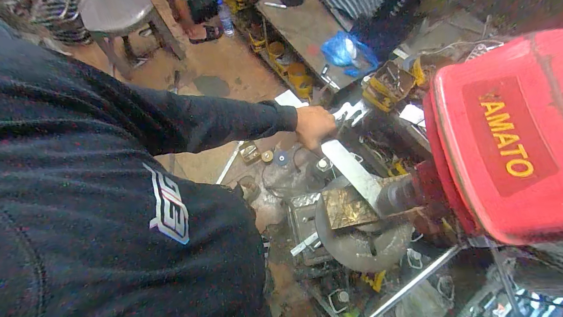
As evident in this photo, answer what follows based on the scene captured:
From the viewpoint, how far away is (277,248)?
1437 mm

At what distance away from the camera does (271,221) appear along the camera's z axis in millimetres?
1536

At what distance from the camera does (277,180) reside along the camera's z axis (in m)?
1.56

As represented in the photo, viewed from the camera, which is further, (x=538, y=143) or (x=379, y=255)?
(x=379, y=255)

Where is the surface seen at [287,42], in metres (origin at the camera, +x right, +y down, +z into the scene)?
(0.037, -0.719, 1.465)

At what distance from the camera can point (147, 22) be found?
1.59m

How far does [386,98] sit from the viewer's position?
787mm

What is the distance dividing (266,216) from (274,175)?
10.44 inches

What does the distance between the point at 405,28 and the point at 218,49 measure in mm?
1313

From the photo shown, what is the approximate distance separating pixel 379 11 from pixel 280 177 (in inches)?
42.29

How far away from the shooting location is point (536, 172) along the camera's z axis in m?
0.16

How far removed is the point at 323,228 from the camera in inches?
24.26

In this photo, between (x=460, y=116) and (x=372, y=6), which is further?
(x=372, y=6)

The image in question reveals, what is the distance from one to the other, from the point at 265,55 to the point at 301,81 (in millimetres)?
351

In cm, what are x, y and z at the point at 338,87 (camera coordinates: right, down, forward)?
(30.8, -38.0, 127.1)

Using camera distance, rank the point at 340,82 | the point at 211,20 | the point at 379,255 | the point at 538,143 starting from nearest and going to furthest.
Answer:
the point at 538,143
the point at 379,255
the point at 340,82
the point at 211,20

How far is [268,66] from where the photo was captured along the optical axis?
1.70 m

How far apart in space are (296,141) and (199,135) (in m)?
1.15

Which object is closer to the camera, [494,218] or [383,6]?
[494,218]

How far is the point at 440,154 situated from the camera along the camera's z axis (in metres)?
0.22

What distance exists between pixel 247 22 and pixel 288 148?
2.880ft

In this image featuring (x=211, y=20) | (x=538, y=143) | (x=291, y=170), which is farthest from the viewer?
(x=211, y=20)

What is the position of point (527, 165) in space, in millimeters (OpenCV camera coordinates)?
(168, 5, 161)
